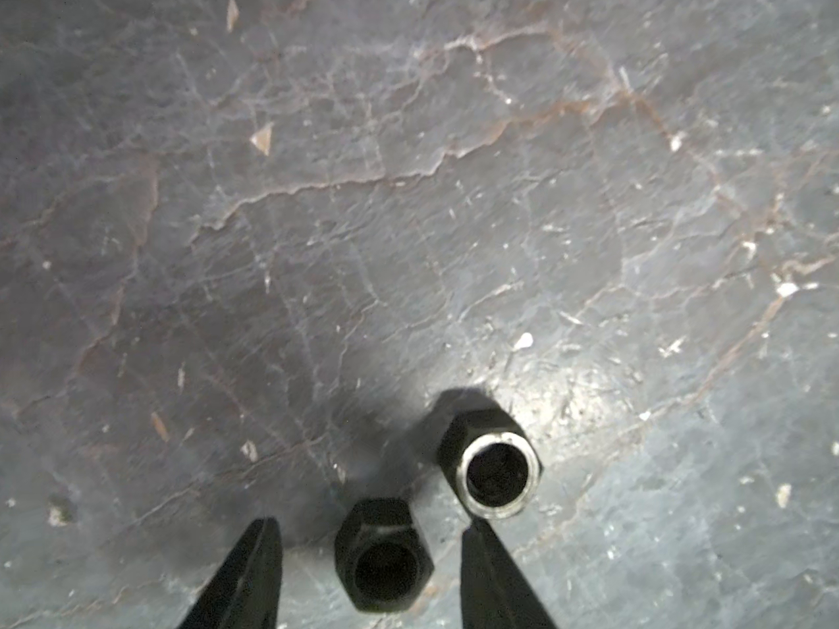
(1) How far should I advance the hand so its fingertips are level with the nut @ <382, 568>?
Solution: approx. 0.6 cm
